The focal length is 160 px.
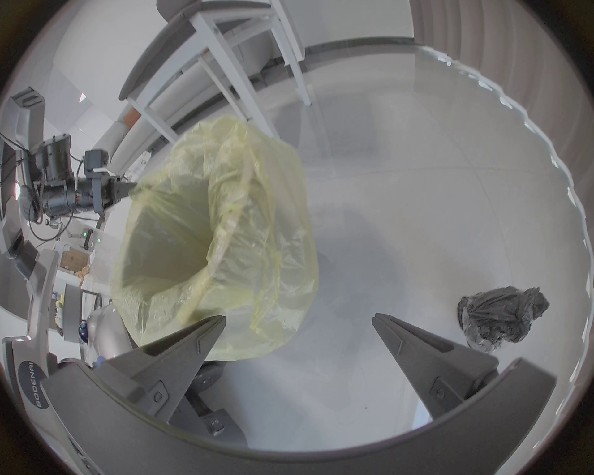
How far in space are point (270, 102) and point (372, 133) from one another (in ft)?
2.072

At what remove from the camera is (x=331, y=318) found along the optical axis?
26.9cm

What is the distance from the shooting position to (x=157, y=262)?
0.168 meters

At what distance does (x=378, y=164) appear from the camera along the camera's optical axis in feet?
1.140

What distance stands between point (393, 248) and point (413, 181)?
0.172 meters

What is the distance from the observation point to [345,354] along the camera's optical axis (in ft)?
0.768

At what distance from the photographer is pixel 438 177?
0.927ft

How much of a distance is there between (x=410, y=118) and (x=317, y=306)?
60.7cm

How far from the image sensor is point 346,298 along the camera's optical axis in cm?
27.3

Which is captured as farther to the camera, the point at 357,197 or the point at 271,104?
the point at 271,104

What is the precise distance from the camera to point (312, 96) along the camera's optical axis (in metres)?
0.585

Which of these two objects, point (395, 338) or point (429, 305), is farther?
point (429, 305)

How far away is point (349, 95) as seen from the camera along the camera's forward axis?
1.650ft

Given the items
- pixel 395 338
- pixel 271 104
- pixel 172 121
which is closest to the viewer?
pixel 395 338

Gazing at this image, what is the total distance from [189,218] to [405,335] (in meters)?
0.256

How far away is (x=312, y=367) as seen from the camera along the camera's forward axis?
0.241 meters

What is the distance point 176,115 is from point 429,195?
1739 millimetres

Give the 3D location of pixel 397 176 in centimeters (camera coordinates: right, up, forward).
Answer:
(23.2, 14.2, 32.0)

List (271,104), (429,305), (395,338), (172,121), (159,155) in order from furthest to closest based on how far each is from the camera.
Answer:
1. (159,155)
2. (172,121)
3. (271,104)
4. (429,305)
5. (395,338)

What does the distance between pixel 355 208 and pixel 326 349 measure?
28.5 centimetres

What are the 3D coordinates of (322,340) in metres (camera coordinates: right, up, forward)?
(0.046, -0.185, 0.257)

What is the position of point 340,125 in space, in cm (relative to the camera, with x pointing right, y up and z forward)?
(14.0, 36.4, 44.4)

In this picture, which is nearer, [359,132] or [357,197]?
[357,197]
